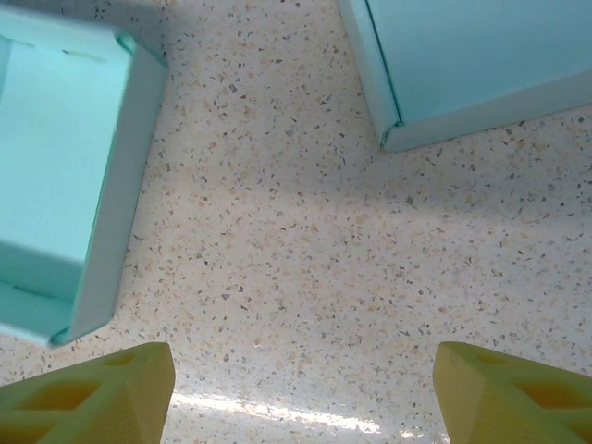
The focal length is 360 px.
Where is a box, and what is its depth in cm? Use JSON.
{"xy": [80, 83], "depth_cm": 20.7}
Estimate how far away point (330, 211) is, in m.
0.19
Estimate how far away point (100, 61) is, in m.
0.20
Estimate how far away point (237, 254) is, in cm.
19.7
